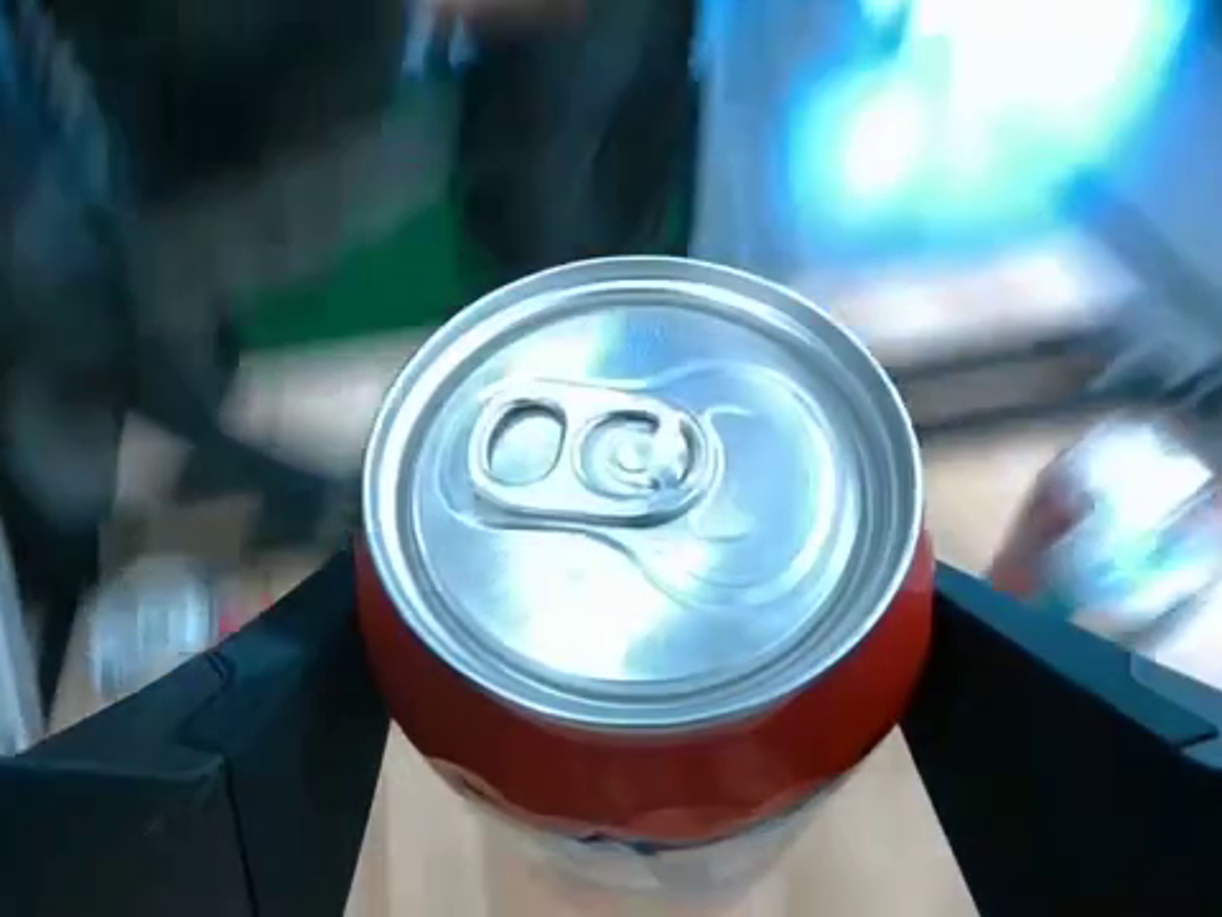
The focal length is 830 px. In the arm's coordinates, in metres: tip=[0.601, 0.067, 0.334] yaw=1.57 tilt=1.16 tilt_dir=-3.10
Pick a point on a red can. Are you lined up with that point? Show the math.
Red can: pixel (645, 551)
Where the gripper would land if lowered vertically: (663, 595)
Gap right in the picture ≈ -0.001 m
Gap up in the picture ≈ -0.015 m, after correcting for the viewing angle (in raw pixels, the point is above the landing spot)
Picture right, in the arm's axes = (cos(yaw), sin(yaw)) = (cos(1.57), sin(1.57)) = (0.001, 1.000)
Picture up, in the arm's axes = (-sin(yaw), cos(yaw)) = (-1.000, 0.001)
Move = gap right × picture right + gap up × picture up = -0.001 × (0.001, 1.000) + (-0.015) × (-1.000, 0.001) = (0.015, -0.001) m
Goal = tip + move = (0.601, 0.067) + (0.015, -0.001) = (0.616, 0.066) m
Distance to move = √(0.015² + (-0.001)²) = 0.015 m
Lined up (within 0.02 m)? 0.015 < 0.02, so yes
